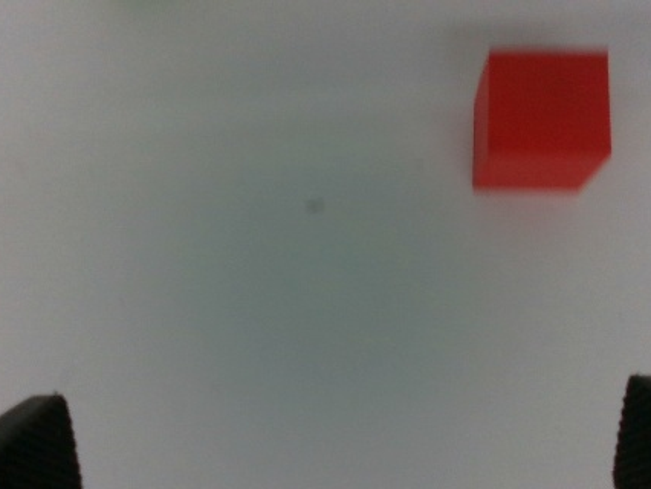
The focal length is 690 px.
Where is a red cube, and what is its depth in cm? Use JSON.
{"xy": [540, 119], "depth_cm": 28.1}
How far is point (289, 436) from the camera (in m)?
0.326
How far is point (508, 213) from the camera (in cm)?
33.4
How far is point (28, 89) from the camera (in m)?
0.365
